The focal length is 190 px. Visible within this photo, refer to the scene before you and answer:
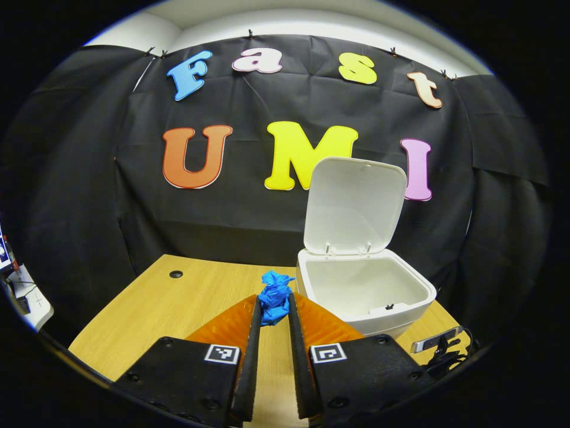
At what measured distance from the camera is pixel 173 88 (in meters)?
0.580

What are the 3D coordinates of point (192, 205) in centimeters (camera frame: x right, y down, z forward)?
(-36.8, -4.1, 69.7)

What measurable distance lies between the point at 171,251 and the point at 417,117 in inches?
52.76

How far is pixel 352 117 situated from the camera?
0.624 meters

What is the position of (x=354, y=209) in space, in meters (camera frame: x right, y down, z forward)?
(0.122, -0.009, 0.320)

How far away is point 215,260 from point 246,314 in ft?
2.388

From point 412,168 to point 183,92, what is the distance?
1064 millimetres

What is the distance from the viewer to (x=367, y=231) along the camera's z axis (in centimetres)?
33.5

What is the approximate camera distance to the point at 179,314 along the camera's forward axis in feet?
1.423

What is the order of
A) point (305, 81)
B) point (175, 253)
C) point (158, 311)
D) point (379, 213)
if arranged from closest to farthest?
point (379, 213), point (158, 311), point (305, 81), point (175, 253)

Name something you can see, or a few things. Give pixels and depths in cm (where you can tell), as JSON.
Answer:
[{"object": "blue crumpled paper", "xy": [274, 294], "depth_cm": 14.1}, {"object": "white bin", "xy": [368, 309]}, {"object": "wooden desk", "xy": [160, 309], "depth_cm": 42.9}]

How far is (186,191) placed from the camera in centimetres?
68.4

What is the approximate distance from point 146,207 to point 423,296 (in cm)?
98.5

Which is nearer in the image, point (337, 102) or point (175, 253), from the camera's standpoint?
point (337, 102)

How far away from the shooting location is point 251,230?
28.55 inches

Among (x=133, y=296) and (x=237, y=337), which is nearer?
(x=237, y=337)

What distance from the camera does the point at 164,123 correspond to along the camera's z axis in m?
0.617

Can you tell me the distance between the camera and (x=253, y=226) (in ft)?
2.367
